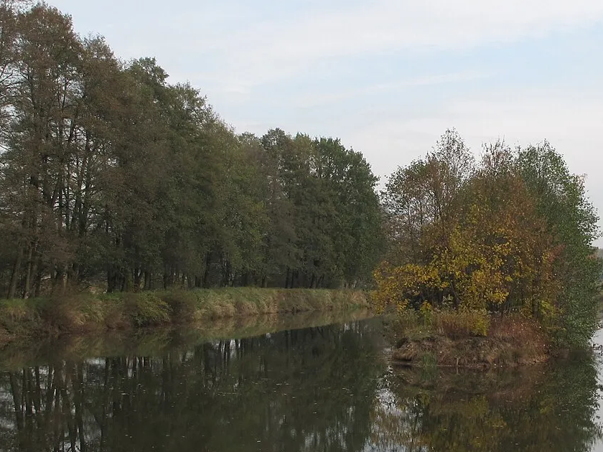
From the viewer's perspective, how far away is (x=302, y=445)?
57.9 ft

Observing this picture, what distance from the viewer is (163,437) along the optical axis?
18.1 meters

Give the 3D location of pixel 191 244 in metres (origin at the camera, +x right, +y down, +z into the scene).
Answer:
(-5.80, 1.05, 48.98)

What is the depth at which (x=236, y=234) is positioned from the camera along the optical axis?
5343 centimetres

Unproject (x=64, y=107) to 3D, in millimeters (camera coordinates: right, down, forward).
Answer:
(-10006, -5097, 40087)

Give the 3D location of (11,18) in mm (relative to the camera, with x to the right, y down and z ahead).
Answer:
(-11371, -8275, 37532)

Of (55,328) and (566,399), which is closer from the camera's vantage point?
(566,399)

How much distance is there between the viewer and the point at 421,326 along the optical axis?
31.8 meters

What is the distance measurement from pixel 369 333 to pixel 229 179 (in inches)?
507

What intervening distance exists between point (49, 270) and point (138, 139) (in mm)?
7346

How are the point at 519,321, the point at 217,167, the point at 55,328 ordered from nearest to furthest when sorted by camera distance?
1. the point at 519,321
2. the point at 55,328
3. the point at 217,167

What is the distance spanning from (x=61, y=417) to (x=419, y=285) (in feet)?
49.9

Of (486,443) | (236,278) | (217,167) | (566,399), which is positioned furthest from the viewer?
(236,278)

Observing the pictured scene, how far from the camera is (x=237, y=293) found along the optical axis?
56795 millimetres

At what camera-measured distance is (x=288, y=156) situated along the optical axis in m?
67.4

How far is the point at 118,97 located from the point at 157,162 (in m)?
3.83

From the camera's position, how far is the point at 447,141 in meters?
35.5

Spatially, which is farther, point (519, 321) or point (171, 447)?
point (519, 321)

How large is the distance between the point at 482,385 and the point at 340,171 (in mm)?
48059

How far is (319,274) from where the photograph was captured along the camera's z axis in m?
69.5

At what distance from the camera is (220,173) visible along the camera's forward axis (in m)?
51.3

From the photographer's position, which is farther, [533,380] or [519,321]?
[519,321]

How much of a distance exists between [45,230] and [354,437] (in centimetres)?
2282
